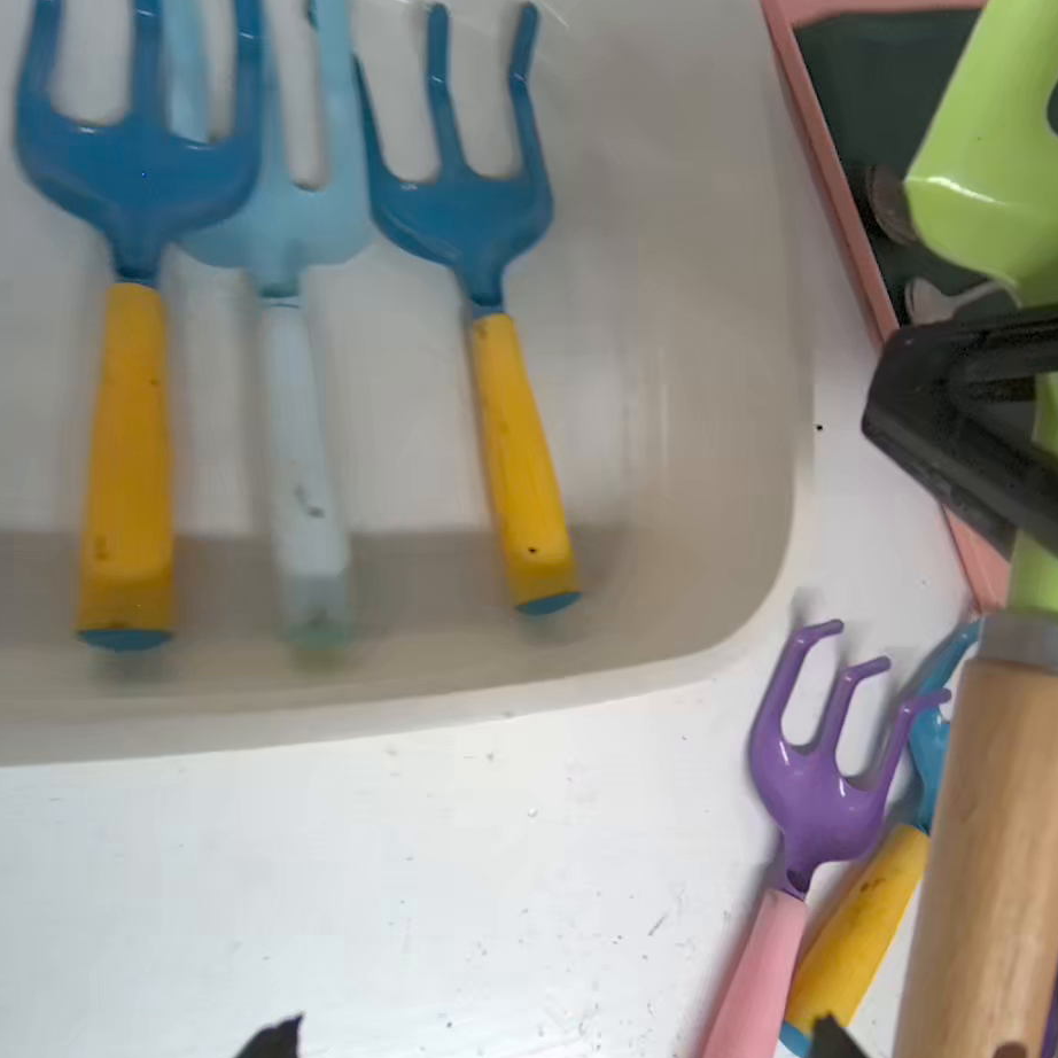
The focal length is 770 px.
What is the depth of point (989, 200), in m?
0.14
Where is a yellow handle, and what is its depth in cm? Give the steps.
Location: (514, 448)
Endpoints: (489, 315), (549, 612)
Apparent span = √((549 − 489)² + (612 − 315)²) = 303 px
True span ≈ 10.3 cm
Depth = focal length × true span / apparent span = 770 × 10.3 / 303 = 26.2 cm
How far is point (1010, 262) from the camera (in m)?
0.15
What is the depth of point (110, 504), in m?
0.22
